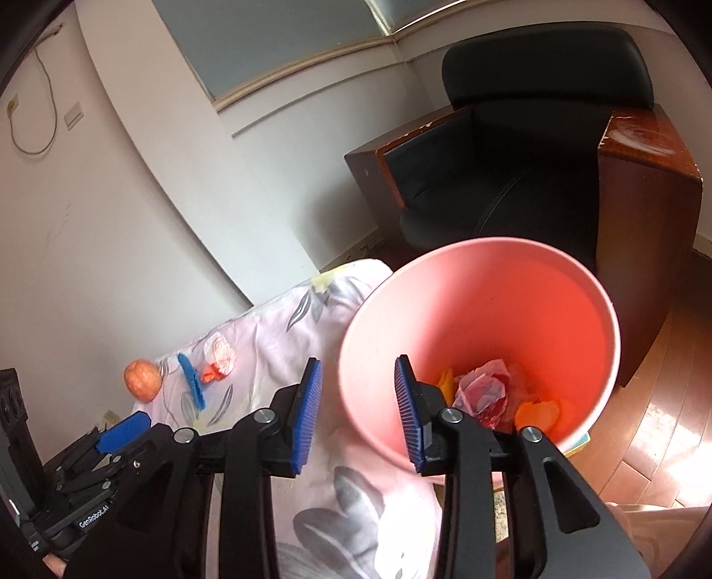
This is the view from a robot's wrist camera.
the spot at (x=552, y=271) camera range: 0.202 m
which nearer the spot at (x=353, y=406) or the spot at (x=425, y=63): the spot at (x=353, y=406)
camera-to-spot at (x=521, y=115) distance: 0.608 m
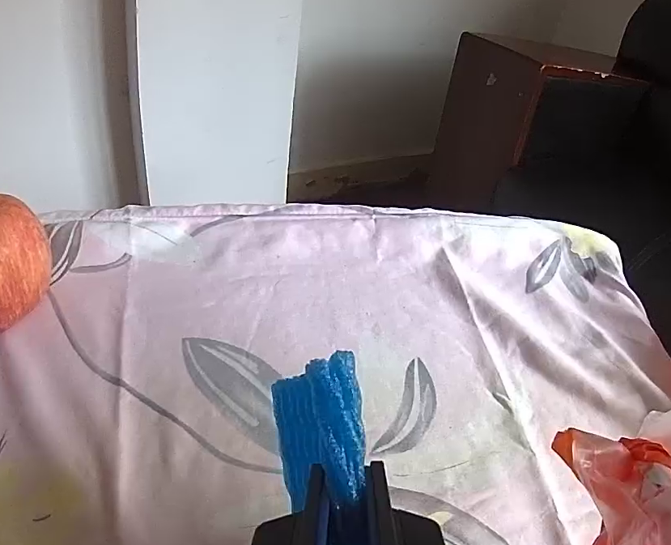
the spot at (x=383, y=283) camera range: 0.312 m
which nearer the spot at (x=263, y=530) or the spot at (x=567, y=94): the spot at (x=263, y=530)
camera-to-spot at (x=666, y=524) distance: 0.110 m
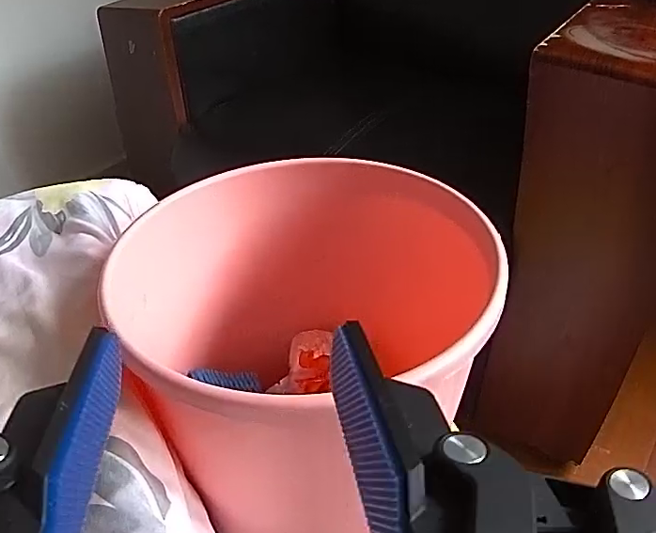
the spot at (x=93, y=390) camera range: 0.098 m
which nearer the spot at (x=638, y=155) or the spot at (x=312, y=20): the spot at (x=638, y=155)
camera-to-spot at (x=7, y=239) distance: 0.391 m
